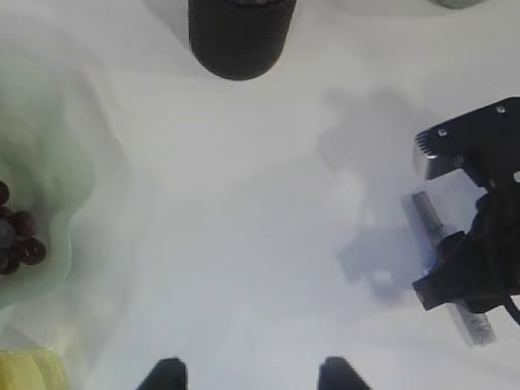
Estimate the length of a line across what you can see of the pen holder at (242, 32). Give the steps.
True size ~ 7.8 cm
Opposite edges: (188, 36), (286, 36)
Size in the image = 286 - 188 = 98 px
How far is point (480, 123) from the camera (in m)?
0.321
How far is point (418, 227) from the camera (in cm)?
45.9
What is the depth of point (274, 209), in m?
0.452
